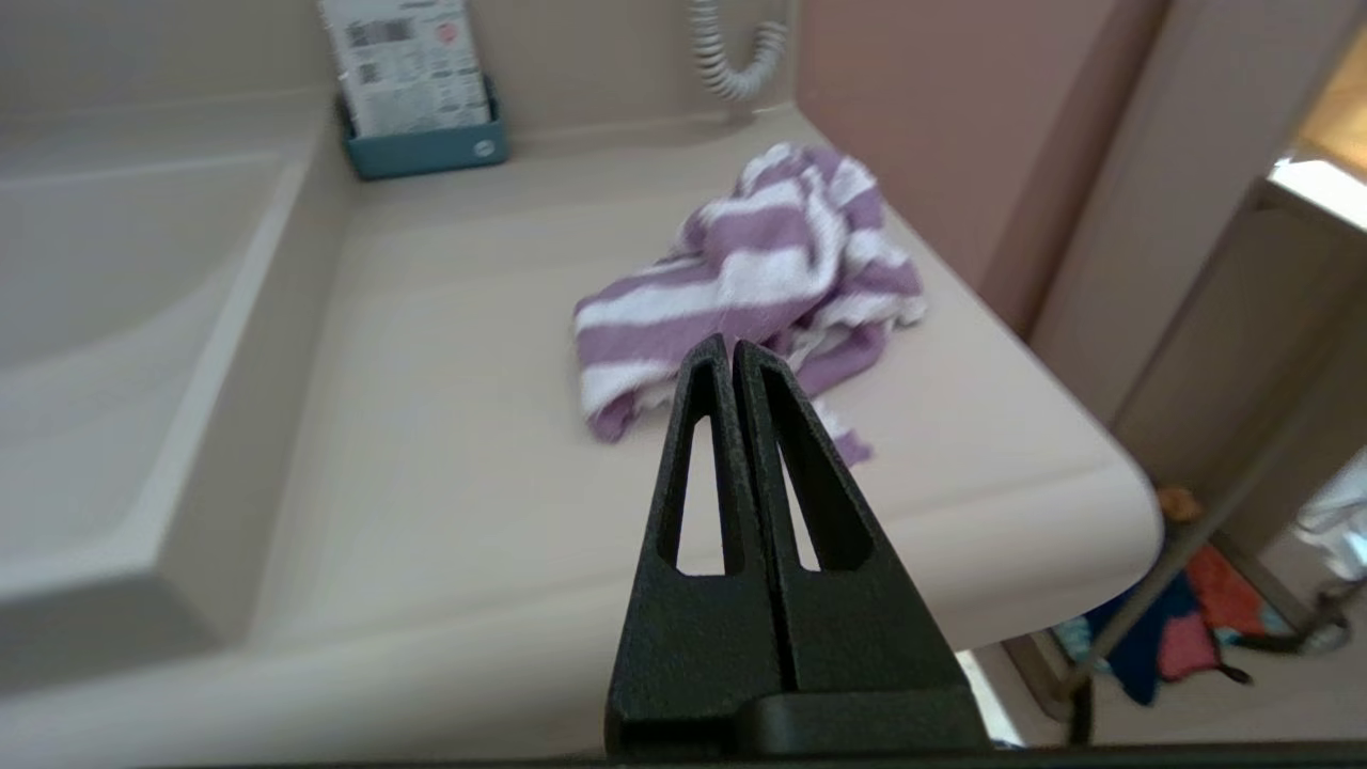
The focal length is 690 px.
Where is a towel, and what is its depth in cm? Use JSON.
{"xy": [748, 282], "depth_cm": 30.8}
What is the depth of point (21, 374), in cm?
43.5
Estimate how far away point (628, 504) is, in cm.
29.3
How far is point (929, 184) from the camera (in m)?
0.592
